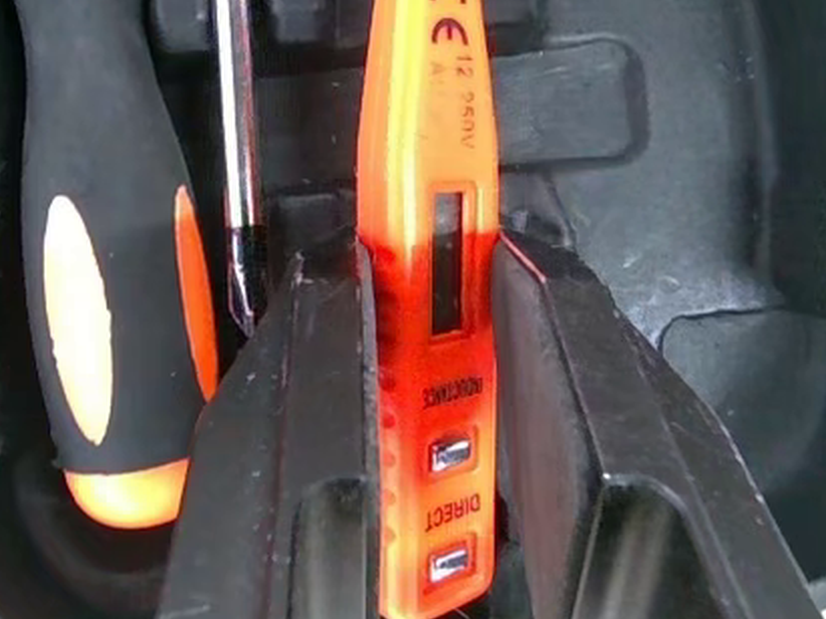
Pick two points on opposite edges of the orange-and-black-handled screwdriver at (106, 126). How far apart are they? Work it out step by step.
Physical size ≈ 1.9 cm
Edge pixels: (24, 138), (169, 118)
Size in pixels = √((169 - 24)² + (138 - 118)²) = 146 px
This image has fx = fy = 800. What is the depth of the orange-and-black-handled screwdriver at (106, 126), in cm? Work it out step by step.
Distance = focal length × physical size / size in pixels = 800 × 1.9 / 146 = 10.4 cm
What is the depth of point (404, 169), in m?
0.091
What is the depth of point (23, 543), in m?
0.107
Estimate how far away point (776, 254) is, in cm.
12.3
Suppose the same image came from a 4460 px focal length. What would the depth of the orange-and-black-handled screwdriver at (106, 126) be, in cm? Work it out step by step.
Distance = focal length × physical size / size in pixels = 4460 × 1.9 / 146 = 58.0 cm
